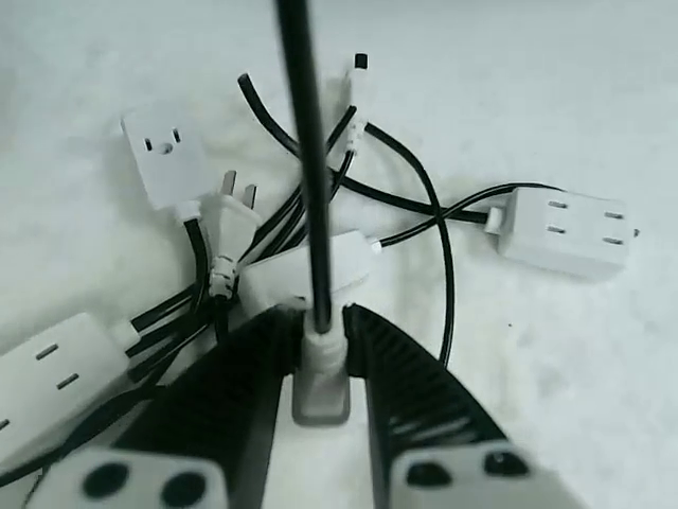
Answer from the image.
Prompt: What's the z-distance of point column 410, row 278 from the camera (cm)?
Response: 20.4 centimetres or so.

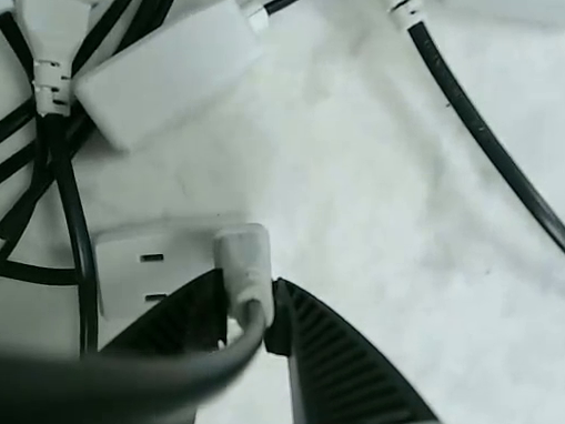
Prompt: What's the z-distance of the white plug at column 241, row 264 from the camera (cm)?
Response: 12.7 centimetres or so.

